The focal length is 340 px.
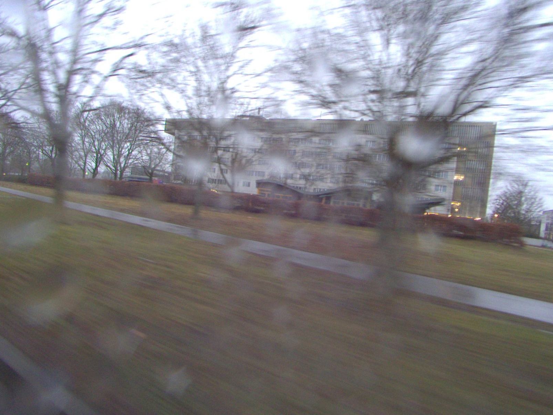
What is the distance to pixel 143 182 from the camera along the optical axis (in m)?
45.2

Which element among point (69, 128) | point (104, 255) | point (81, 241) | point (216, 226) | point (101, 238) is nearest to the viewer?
point (104, 255)

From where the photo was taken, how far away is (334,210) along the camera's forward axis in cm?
3472

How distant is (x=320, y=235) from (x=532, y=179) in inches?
413

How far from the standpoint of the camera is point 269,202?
124 ft

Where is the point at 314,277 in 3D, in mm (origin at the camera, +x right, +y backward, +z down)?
(797, -7095, 1420)

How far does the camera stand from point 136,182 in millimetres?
45530

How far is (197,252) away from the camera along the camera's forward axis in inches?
331

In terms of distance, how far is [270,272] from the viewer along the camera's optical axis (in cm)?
692

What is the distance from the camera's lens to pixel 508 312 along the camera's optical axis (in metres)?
5.93

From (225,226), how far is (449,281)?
1248cm

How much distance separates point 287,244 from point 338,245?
3.11 m

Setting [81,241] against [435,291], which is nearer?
[435,291]

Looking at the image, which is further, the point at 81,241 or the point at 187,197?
the point at 187,197

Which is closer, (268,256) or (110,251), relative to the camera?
(110,251)

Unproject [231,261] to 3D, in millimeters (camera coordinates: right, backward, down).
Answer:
(-1020, -7767, 1181)

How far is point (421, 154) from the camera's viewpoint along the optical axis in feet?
17.3

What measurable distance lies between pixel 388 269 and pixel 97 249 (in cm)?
597

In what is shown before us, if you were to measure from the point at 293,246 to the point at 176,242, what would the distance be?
4.54m

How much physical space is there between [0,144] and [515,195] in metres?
71.4

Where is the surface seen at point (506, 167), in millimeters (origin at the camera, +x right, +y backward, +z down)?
(8527, -12553, -1404)

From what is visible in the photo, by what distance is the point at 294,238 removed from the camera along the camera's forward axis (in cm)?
1600

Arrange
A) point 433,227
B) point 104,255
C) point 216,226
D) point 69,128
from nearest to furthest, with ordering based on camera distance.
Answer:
point 104,255 → point 69,128 → point 216,226 → point 433,227
